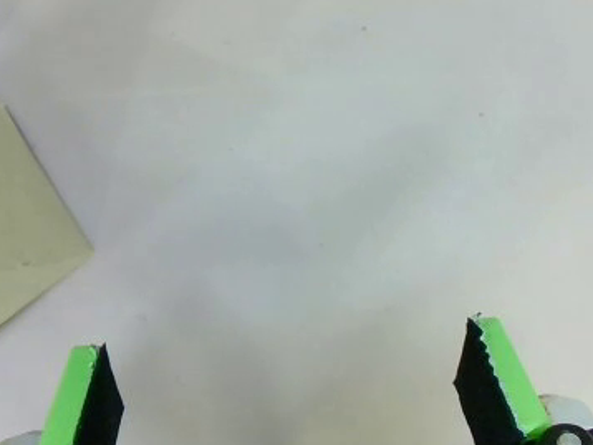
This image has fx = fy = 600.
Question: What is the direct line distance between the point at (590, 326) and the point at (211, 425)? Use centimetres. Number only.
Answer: 16.4

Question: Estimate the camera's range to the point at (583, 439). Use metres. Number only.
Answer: 0.089

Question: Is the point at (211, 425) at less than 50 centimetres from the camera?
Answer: yep

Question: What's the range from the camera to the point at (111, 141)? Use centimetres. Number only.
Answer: 24.7

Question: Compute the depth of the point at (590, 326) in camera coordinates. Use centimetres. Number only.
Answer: 22.9

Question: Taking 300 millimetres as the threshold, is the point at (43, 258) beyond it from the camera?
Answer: nope

